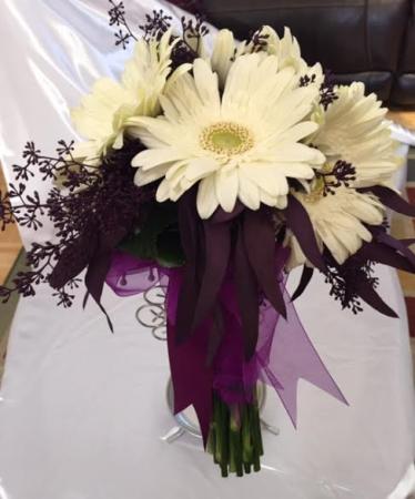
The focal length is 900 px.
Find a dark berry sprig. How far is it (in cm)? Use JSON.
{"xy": [350, 281], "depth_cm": 53.8}
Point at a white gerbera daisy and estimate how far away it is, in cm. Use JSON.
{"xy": [230, 136], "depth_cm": 51.2}
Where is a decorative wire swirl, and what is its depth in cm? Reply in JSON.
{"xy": [154, 313], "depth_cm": 68.0}
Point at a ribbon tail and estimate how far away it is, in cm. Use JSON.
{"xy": [189, 364], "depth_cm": 58.1}
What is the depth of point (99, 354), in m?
0.720
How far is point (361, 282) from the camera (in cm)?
54.0
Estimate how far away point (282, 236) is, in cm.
52.1
